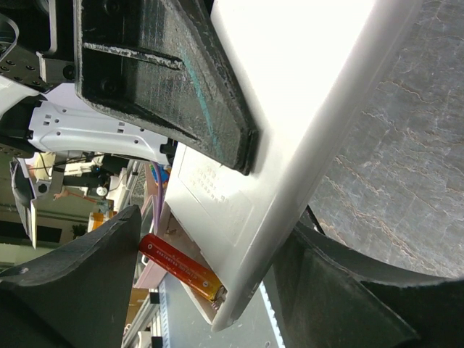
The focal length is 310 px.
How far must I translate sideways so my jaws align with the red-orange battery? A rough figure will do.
2 millimetres to the left
